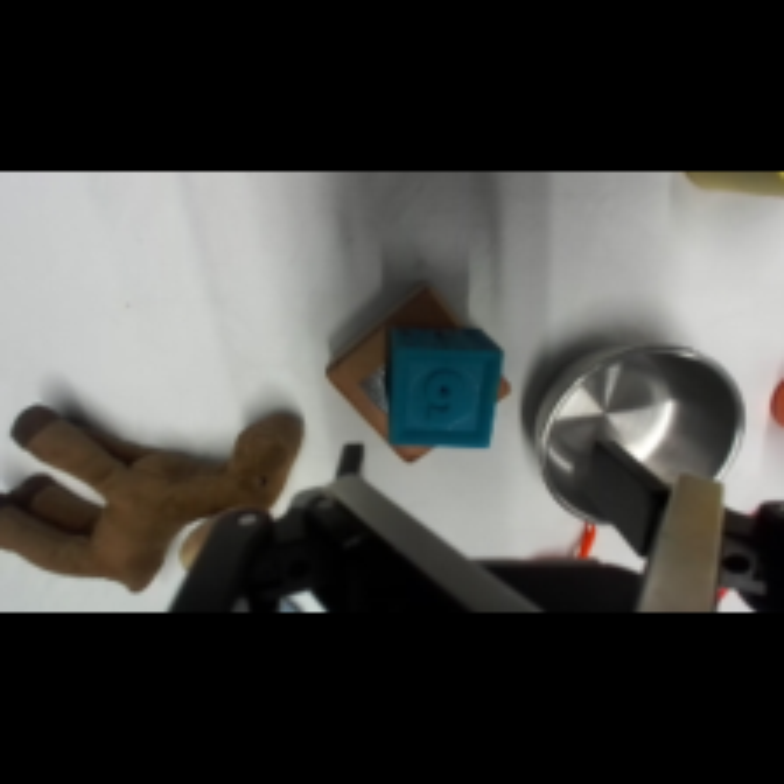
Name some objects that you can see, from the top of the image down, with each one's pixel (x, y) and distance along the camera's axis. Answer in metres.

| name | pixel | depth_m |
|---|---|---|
| brown wooden block | [358, 376] | 0.269 |
| teal cube block | [442, 383] | 0.211 |
| stainless steel bowl | [677, 411] | 0.307 |
| brown stuffed animal | [152, 495] | 0.281 |

